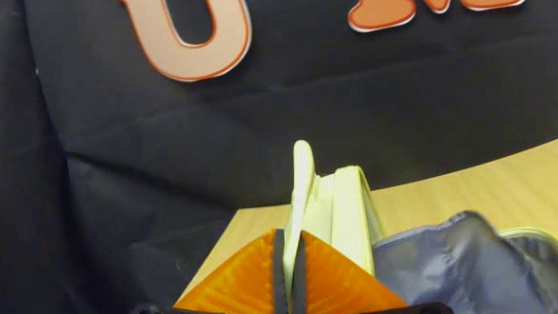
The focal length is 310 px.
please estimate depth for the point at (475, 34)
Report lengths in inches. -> Close to 15.6 inches.
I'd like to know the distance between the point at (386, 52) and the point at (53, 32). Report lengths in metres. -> Estimated: 0.766 metres.
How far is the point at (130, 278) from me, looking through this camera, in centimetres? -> Around 66.8 centimetres.
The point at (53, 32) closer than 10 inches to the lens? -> No.
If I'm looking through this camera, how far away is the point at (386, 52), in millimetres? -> It's about 447 millimetres away.
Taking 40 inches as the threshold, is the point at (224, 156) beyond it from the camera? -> No.
